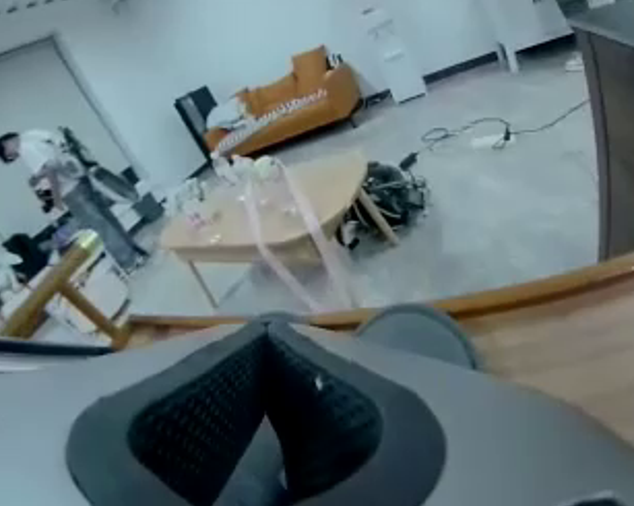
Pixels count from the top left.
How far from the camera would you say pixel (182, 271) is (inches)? 78.4 inches
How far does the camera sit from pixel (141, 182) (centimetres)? 332.0 centimetres
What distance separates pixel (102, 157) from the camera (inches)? 116.3 inches
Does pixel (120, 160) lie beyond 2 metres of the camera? yes
